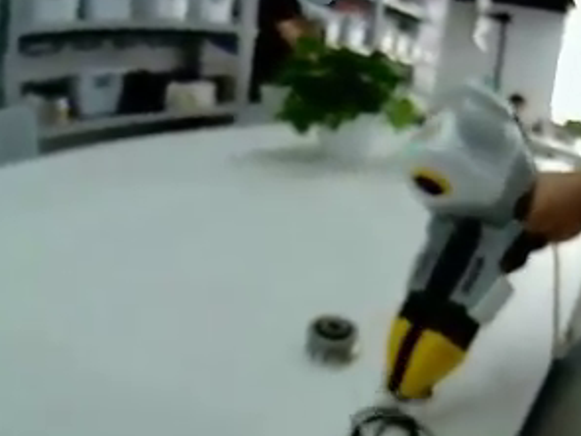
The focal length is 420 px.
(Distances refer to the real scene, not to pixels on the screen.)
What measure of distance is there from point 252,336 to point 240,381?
0.056m

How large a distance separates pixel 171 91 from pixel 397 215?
2151 millimetres

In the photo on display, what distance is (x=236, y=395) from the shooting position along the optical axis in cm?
27.1

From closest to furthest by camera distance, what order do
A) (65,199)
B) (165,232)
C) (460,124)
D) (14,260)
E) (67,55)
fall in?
1. (460,124)
2. (14,260)
3. (165,232)
4. (65,199)
5. (67,55)

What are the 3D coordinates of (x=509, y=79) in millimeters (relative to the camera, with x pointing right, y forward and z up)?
(2686, 4561, 1842)

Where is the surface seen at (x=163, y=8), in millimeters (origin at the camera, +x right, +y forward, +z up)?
(-700, 2058, 1187)

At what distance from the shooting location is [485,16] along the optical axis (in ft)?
6.181

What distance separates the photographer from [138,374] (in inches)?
11.11

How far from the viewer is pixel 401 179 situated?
0.894 meters

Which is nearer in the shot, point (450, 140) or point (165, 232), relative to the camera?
point (450, 140)

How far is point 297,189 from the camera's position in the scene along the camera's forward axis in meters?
0.754

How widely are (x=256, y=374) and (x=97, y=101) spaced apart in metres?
2.304

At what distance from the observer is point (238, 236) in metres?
0.535

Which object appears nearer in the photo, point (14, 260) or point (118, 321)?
point (118, 321)

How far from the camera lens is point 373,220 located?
62.6 centimetres

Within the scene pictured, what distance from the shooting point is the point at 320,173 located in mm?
885

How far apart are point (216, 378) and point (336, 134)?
0.761 metres

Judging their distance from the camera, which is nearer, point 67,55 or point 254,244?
point 254,244

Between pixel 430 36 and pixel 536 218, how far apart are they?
4.756m

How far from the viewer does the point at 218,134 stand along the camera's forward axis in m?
1.310

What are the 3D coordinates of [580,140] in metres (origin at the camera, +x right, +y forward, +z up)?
(2.853, 3.425, 0.899)

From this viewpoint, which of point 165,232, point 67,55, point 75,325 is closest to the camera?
point 75,325

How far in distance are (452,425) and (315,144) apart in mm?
1037
